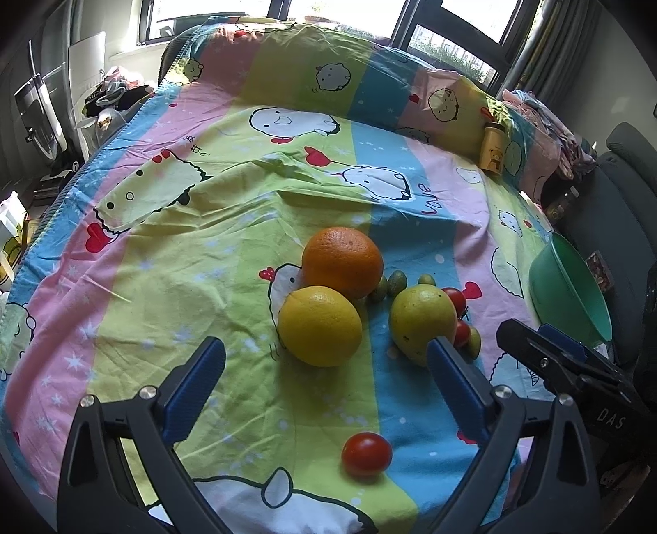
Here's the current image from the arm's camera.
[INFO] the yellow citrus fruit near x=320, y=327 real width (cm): 5.4
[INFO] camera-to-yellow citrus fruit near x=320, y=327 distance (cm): 14.5
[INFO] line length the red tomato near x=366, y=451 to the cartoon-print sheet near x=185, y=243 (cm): 21.7
